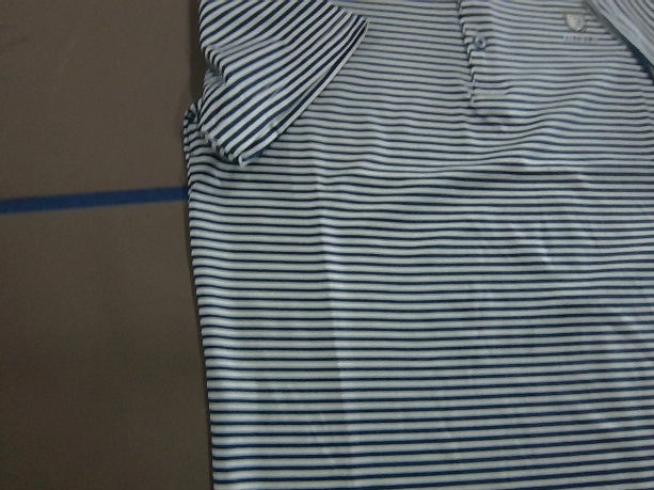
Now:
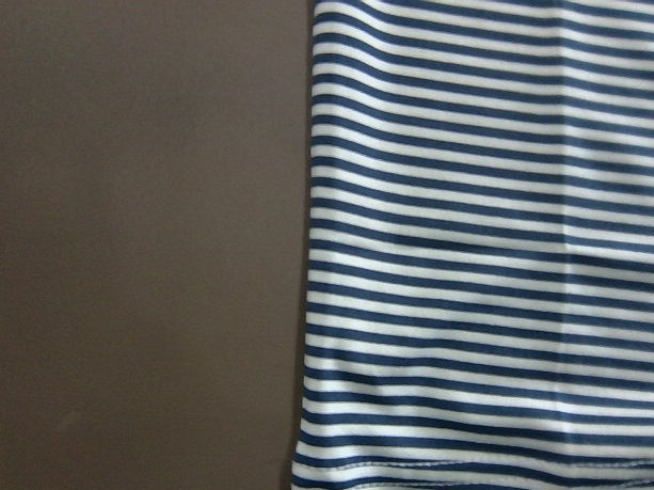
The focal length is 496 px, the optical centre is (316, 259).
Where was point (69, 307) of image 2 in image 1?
out of view
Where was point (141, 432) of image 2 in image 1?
out of view
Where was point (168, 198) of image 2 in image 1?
out of view
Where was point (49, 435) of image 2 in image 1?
out of view
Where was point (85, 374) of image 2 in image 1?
out of view
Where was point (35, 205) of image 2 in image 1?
out of view
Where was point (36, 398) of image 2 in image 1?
out of view
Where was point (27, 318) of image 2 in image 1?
out of view
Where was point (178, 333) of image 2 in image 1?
out of view
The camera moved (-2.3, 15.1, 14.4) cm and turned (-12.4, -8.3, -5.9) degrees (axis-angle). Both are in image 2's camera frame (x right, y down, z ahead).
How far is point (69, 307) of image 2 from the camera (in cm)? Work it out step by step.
Match in image 1: out of view, so can't triangulate
Depth by eye ~ 15.0 cm
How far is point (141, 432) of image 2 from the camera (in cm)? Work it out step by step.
Match in image 1: out of view, so can't triangulate
Depth by eye ~ 14.9 cm
